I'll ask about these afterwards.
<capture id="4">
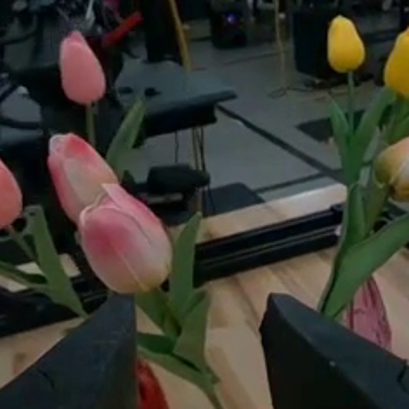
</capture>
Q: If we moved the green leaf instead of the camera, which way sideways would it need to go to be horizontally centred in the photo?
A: Left
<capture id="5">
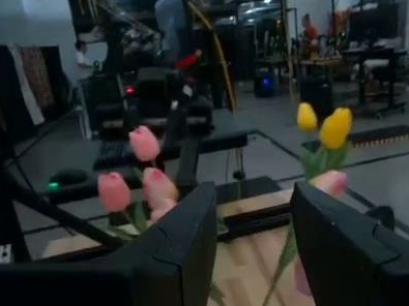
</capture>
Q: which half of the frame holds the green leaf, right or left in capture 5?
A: Right
